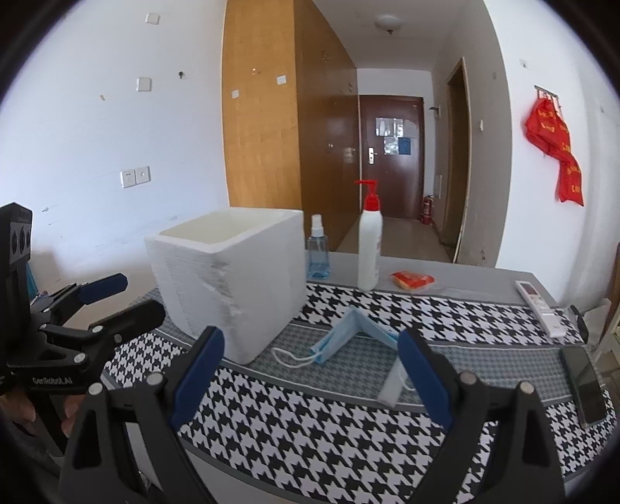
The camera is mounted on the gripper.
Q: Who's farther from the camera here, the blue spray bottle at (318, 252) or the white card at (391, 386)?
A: The blue spray bottle.
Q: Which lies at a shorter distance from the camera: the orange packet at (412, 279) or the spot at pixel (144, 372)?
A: The spot at pixel (144, 372).
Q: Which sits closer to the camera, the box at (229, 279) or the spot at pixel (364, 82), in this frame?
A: The box at (229, 279).
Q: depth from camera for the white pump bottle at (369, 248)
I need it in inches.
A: 15.6 in.
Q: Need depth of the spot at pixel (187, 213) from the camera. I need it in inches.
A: 51.6 in.
